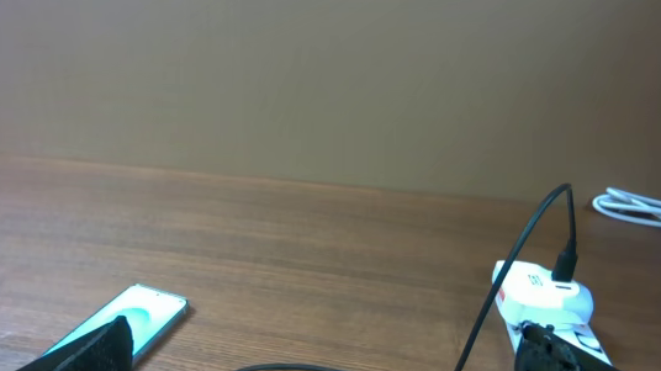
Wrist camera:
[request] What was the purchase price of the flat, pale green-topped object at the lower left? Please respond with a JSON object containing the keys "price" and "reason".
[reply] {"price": null, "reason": "The price cannot be determined from the photo."}
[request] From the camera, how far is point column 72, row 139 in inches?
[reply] About 26.8 in.
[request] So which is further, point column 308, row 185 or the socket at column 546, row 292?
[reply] Point column 308, row 185, it's more distant.
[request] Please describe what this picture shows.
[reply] The picture shows a brown wooden surface against a plain wall, with a flat rectangular object with a pale green top on the left, and a white electrical unit with a black lead plugged into it and a bundle of white cord on the right.
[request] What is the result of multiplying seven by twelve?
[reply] The result of multiplying seven by twelve is eighty-four.
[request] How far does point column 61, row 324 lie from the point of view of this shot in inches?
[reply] Close to 13.4 in.
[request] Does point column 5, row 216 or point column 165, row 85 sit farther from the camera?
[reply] Looks like point column 165, row 85.
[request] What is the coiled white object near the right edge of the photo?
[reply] It appears to be a coiled white cable.
